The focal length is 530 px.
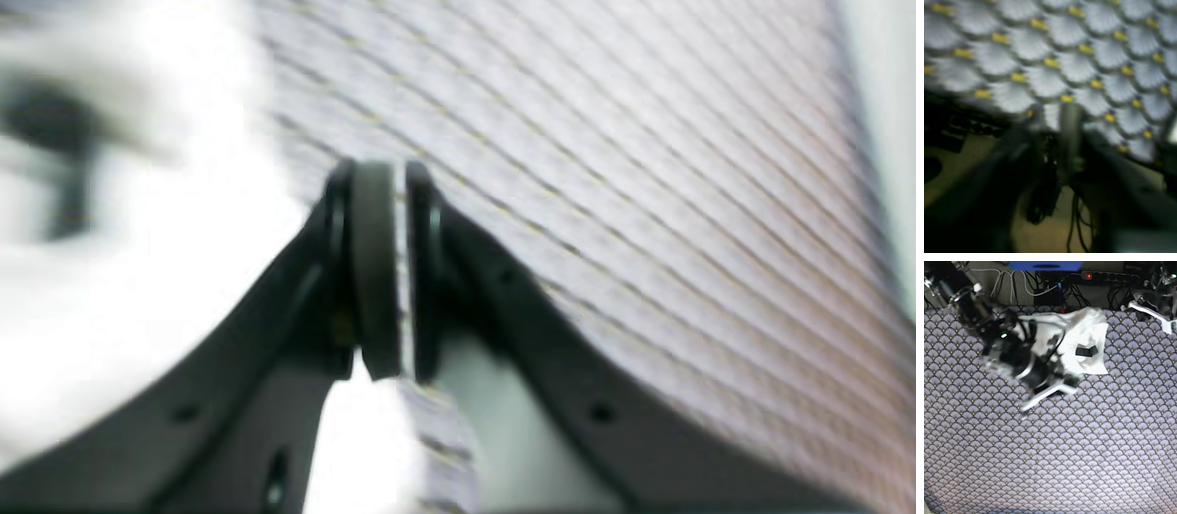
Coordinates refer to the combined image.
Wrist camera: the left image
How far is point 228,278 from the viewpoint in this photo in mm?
209

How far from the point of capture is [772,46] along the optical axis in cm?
43.9

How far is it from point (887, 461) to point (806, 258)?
0.21 m

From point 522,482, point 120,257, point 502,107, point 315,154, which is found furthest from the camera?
point 502,107

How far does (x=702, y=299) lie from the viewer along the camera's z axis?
38.2cm

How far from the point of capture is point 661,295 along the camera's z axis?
360 millimetres

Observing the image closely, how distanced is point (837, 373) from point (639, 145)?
0.28 meters

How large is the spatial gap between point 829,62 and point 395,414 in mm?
490

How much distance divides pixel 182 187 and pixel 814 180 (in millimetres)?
487

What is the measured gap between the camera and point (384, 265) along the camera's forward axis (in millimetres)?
95

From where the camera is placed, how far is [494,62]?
0.952 ft

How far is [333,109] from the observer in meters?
0.24

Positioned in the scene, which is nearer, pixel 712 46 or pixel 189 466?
pixel 189 466

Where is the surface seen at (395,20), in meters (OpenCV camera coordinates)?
(-0.032, -0.119, 0.257)

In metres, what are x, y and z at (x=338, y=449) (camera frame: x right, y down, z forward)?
(-0.054, 0.086, 0.233)

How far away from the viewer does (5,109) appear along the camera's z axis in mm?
168

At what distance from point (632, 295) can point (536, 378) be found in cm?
29.5

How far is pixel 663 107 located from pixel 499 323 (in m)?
0.34

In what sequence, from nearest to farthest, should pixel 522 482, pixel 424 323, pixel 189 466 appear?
pixel 189 466
pixel 522 482
pixel 424 323

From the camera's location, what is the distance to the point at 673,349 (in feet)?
1.19

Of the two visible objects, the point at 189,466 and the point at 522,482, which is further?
the point at 522,482

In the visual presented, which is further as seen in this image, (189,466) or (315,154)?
(315,154)

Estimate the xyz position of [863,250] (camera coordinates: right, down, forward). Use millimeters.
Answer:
(358, -7, 509)
